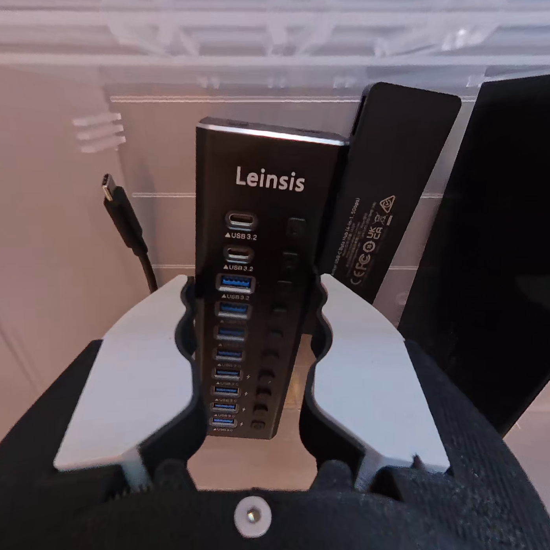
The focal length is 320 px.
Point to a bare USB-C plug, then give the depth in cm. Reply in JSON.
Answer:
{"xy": [118, 209], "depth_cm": 11.8}

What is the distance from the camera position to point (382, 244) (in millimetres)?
139

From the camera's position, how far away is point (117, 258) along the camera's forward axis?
0.14 meters

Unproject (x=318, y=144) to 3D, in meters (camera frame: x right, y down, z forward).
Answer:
(0.013, -0.039, 0.103)

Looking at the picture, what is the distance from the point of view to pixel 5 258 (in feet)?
0.24

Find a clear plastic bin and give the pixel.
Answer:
[245, 26]

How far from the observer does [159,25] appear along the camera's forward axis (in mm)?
53

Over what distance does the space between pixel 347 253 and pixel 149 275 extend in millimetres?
92

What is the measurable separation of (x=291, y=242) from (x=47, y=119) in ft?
0.27

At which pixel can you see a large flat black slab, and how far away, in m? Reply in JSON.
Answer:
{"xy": [530, 229], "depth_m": 0.094}

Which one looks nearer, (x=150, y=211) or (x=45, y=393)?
(x=45, y=393)

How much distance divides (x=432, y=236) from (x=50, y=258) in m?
0.15

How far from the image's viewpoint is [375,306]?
0.550 ft

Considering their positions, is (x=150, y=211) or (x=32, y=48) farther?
(x=150, y=211)

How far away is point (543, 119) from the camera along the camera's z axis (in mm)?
92

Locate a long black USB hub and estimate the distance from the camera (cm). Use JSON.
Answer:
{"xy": [257, 185], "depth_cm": 10.8}

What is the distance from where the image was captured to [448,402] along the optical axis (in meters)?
0.07

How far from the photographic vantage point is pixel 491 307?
0.10 metres

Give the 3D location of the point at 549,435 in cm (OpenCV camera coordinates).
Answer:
(17.5, 10.4, 20.6)
